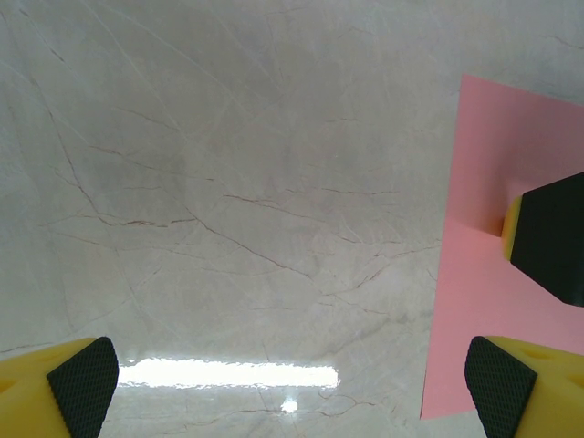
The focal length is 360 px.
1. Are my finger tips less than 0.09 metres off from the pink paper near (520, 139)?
no
